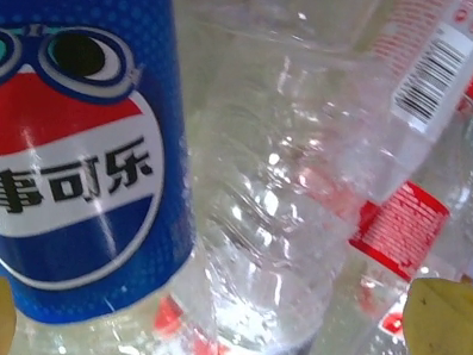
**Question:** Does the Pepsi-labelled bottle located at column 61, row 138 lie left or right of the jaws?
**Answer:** left

